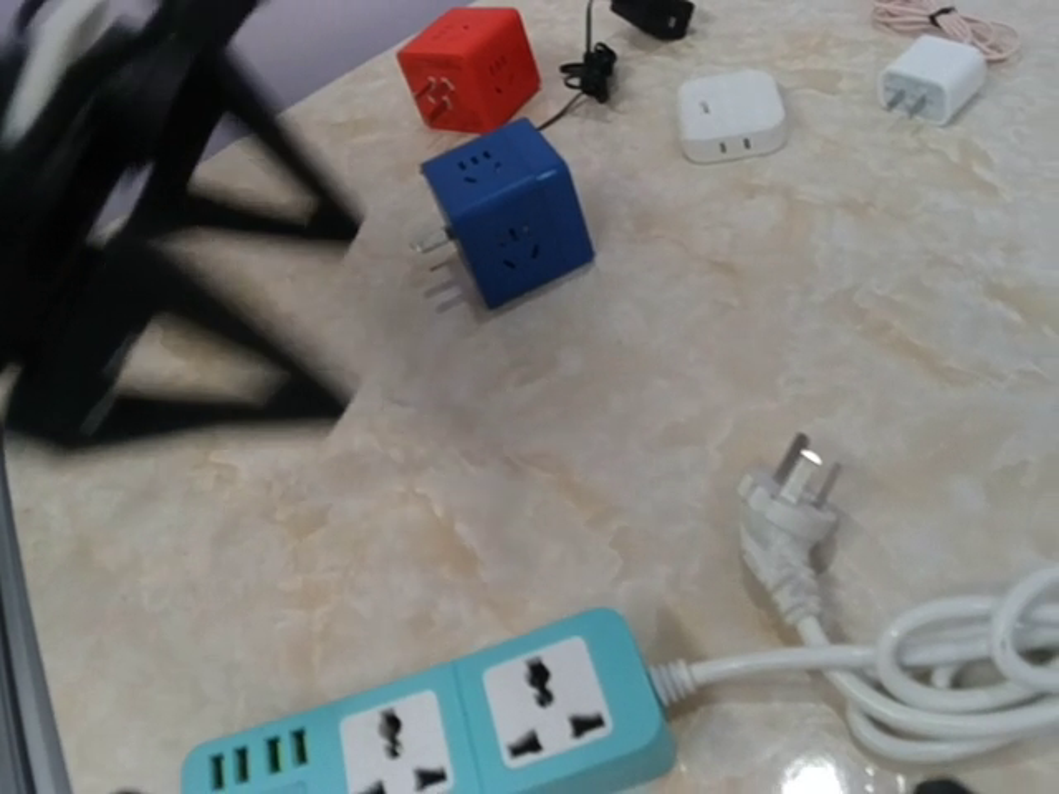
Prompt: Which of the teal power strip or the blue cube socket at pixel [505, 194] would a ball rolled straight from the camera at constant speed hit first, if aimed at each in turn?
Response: The teal power strip.

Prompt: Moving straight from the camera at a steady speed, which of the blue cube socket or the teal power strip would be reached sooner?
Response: The teal power strip.

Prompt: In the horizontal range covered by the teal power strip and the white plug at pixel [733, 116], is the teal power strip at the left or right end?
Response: Left.

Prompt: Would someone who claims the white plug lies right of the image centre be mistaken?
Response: No.

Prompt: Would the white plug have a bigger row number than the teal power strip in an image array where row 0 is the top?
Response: No.

